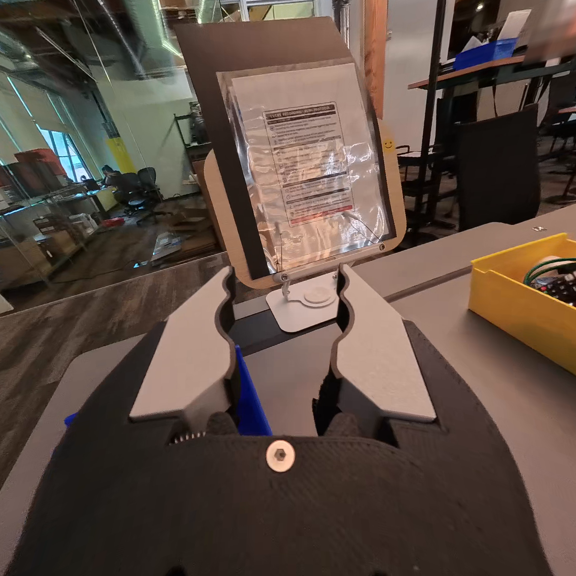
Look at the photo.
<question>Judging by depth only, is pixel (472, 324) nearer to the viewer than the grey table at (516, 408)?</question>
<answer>no</answer>
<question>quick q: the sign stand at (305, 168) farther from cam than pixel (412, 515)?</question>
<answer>yes</answer>
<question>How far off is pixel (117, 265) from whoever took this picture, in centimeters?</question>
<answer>310 cm</answer>
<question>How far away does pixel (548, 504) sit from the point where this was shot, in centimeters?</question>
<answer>24 cm</answer>
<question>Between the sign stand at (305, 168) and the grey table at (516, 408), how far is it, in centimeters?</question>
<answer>45 cm</answer>
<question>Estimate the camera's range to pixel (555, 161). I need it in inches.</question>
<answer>142 in</answer>
